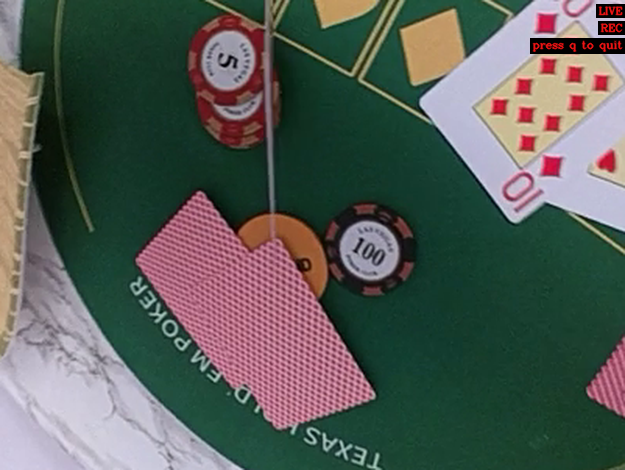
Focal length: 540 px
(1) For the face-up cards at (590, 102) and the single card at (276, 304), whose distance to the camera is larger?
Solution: The single card.
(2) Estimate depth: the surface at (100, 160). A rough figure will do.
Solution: 27 cm.
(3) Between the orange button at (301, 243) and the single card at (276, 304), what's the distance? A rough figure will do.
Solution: 3 cm.
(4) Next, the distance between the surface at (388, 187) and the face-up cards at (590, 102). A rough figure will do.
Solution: 9 cm.
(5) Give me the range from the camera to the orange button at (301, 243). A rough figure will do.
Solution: 24 cm.
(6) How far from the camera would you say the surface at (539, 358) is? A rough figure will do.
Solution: 22 cm.
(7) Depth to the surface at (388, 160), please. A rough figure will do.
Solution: 22 cm.
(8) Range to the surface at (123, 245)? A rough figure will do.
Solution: 28 cm.
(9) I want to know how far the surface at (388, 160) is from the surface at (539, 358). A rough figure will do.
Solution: 11 cm.
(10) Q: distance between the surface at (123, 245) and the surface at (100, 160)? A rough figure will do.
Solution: 5 cm.
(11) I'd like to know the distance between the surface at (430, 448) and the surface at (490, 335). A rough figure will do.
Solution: 7 cm.
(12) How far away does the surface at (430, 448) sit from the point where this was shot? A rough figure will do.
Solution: 24 cm.
